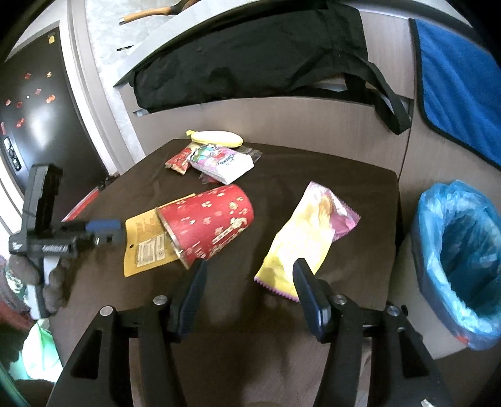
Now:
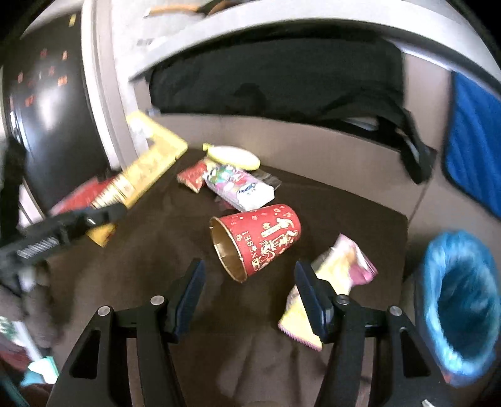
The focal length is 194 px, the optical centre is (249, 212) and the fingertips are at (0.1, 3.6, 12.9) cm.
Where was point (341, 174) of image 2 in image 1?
[321, 138]
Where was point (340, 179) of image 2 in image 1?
[321, 144]
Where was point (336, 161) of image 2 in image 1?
[314, 127]
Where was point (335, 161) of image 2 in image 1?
[313, 127]
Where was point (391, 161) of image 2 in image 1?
[368, 118]
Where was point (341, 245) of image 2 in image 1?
[313, 192]
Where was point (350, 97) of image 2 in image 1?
[315, 61]
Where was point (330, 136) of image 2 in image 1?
[304, 103]
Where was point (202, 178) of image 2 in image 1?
[187, 160]
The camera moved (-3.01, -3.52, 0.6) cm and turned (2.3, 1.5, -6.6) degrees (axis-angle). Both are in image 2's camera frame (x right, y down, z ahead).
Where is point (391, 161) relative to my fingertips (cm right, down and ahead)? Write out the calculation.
In image 1: (368, 118)
Lens distortion: too large to triangulate
Depth: about 23.2 cm
Right of the camera: about 22.0 cm
Down from the camera: about -7.8 cm
Offset = (right, down, depth) - fingertips = (22.0, -7.8, 23.2) - (0.1, 3.6, 12.9) = (21.9, -11.4, 10.3) cm
Would closing now pinch that exact spot? no
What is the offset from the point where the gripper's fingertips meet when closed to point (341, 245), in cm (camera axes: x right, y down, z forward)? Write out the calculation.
In image 1: (313, 192)
Lens distortion: too large to triangulate
Depth: about 16.2 cm
Right of the camera: about 8.4 cm
Down from the camera: about 3.1 cm
Offset = (right, down, depth) - fingertips = (8.4, 3.1, 16.2) - (0.1, 3.6, 12.9) = (8.3, -0.5, 3.3) cm
Would closing now pinch that exact spot? no
